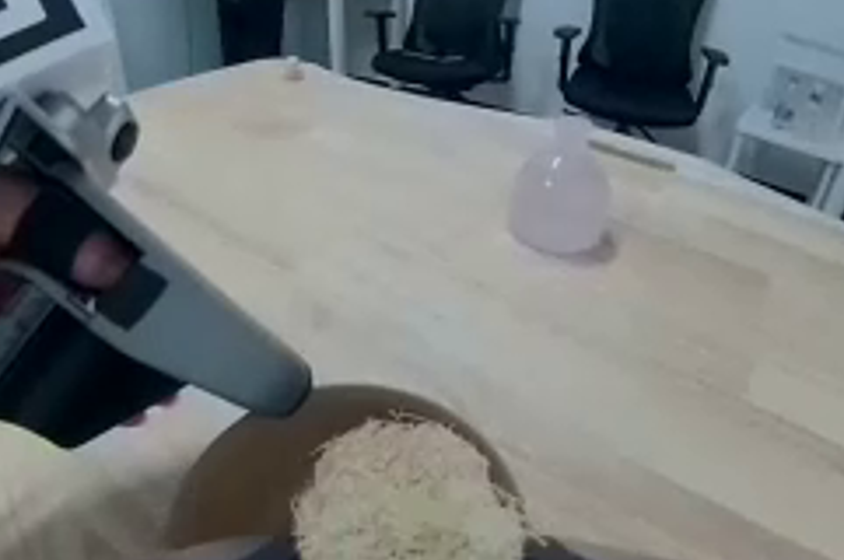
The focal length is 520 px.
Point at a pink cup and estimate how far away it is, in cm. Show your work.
Location: (558, 204)
Edge pixels: (554, 248), (569, 116)
Size in pixels = sqrt((569 - 554)**2 + (248 - 116)**2) = 133 px
Real size ~ 9.7 cm
Distance from the camera = focal length * real size / size in pixels = 520 * 9.7 / 133 = 37.9 cm
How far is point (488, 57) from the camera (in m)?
2.229
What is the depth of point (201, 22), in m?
2.692
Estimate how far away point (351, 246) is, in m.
0.395
